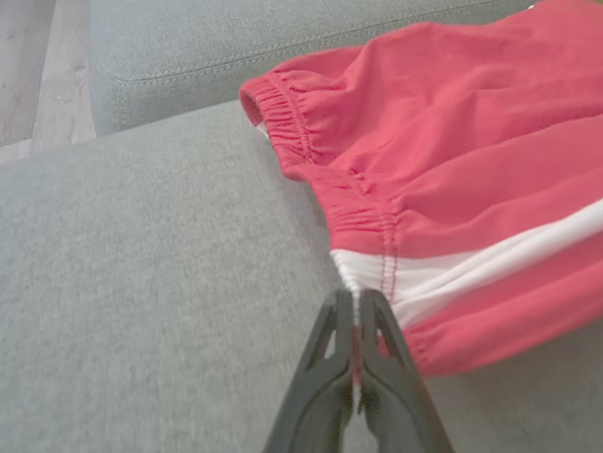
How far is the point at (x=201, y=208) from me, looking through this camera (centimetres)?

21.5 centimetres.

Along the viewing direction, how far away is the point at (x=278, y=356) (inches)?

5.9 inches.

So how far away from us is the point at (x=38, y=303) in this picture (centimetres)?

18.9 centimetres.

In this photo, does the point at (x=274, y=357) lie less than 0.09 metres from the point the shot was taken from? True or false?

False.

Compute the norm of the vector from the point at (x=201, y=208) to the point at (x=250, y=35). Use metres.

0.290 metres.

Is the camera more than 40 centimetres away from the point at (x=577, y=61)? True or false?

False.

